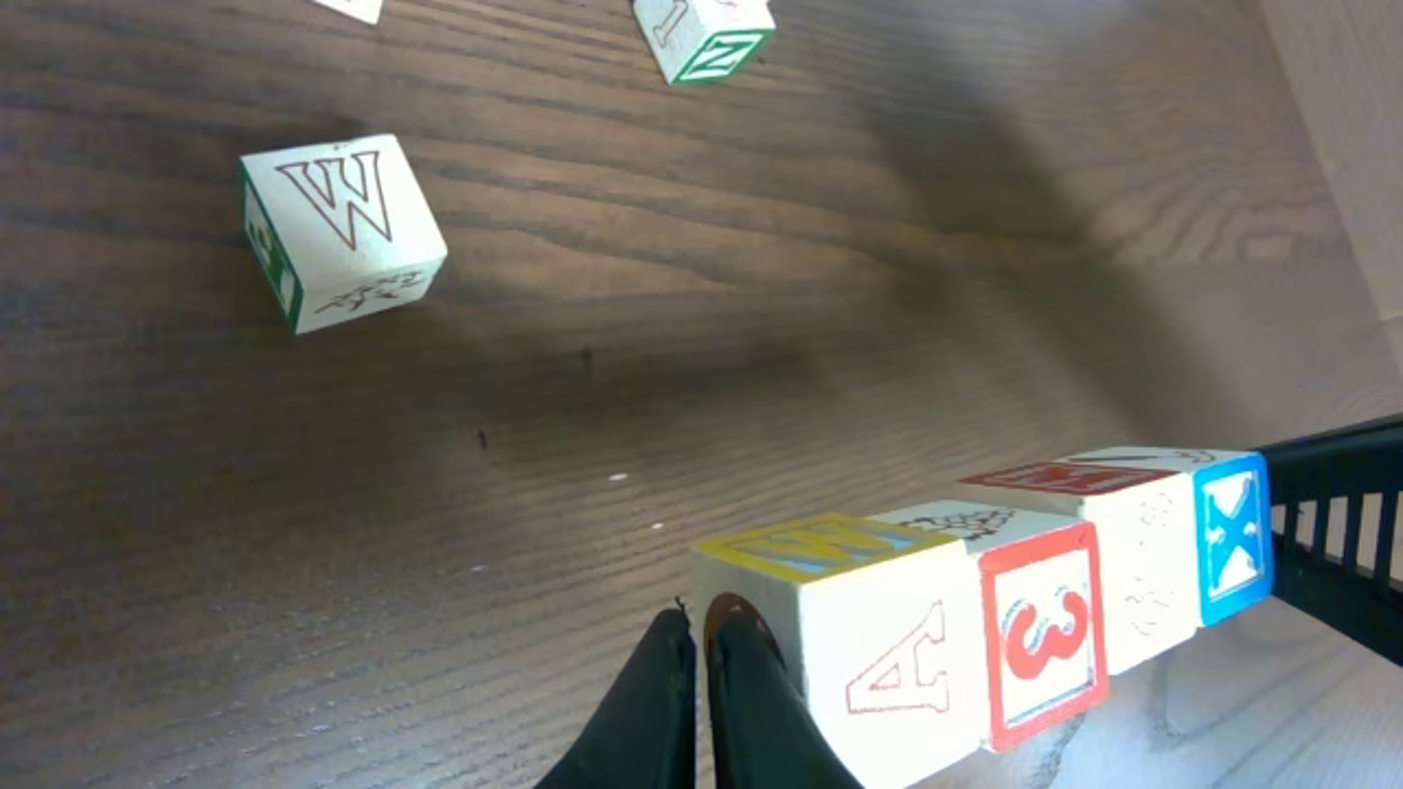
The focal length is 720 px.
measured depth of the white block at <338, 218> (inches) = 6
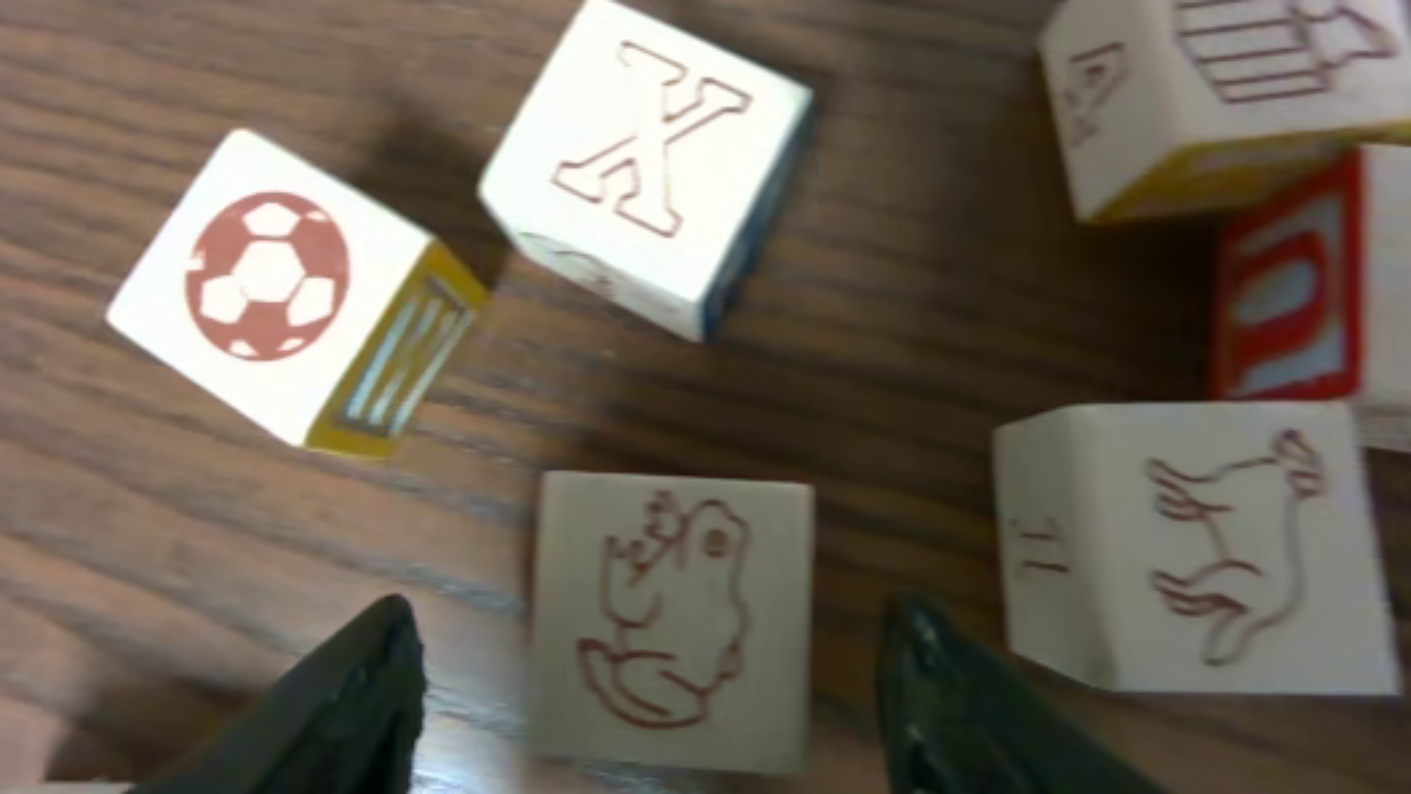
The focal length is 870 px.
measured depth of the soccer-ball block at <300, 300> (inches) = 4
